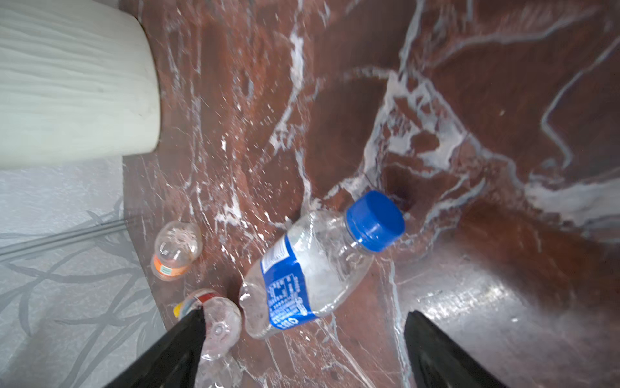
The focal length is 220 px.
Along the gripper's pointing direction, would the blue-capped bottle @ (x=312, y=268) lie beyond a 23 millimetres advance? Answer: Yes.
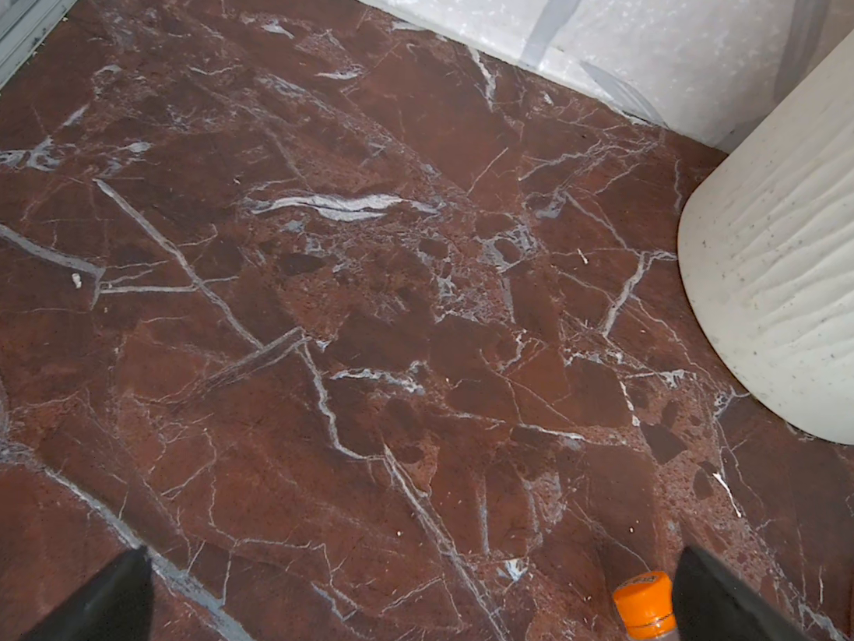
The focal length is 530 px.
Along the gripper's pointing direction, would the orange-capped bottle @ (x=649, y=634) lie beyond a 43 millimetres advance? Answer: Yes.
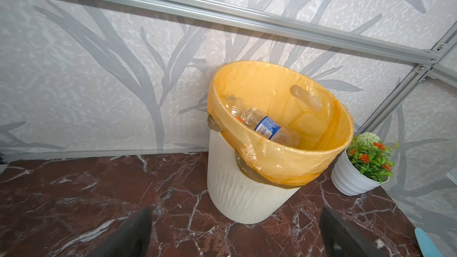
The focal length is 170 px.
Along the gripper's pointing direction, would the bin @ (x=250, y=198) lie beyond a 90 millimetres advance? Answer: Yes.
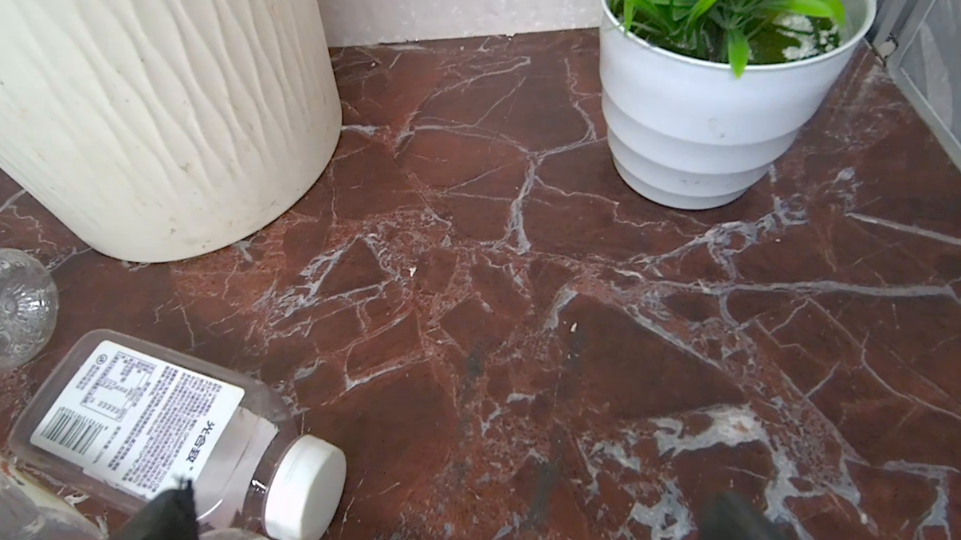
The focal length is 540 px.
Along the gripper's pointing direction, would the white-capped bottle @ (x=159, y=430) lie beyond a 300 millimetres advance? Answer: No.
